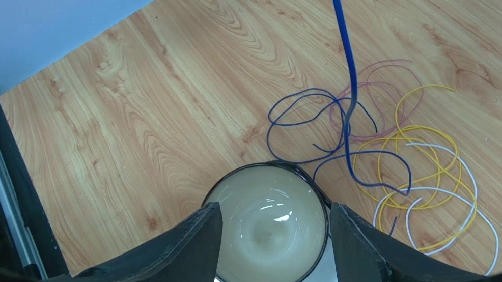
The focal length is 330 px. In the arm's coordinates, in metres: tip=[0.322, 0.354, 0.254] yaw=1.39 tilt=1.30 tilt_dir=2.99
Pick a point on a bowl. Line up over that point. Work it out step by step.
Bowl: pixel (265, 229)
Spot straight below the gripper: (297, 268)
Error right in the picture ≈ -0.039 m
Error up in the picture ≈ 0.050 m
Picture right, in the arm's axes = (cos(yaw), sin(yaw)) = (cos(1.39), sin(1.39)) = (0.180, 0.984)
Picture up, in the arm's axes = (-sin(yaw), cos(yaw)) = (-0.984, 0.180)
Move = error right × picture right + error up × picture up = -0.039 × (0.180, 0.984) + 0.050 × (-0.984, 0.180) = (-0.056, -0.029) m
Target = tip + move = (0.322, 0.354) + (-0.056, -0.029) = (0.266, 0.325) m
Distance to move = √((-0.056)² + (-0.029)²) = 0.063 m
Lined up before moving (within 0.02 m)? 0.063 ≥ 0.02, so no
